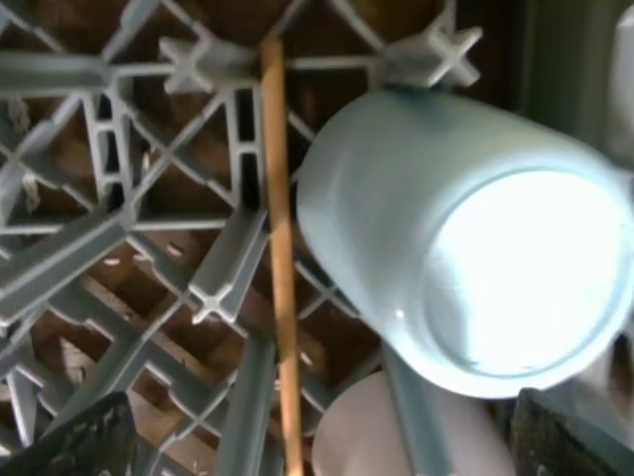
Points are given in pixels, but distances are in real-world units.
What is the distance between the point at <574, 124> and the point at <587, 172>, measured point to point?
6.1 cm.
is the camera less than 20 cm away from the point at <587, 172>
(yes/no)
Yes.
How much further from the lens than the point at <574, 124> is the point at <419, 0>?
2.9 cm.
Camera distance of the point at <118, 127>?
18.3 cm.
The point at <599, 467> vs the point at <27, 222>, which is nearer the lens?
The point at <599, 467>.
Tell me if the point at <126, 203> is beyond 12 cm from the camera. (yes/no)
Yes.
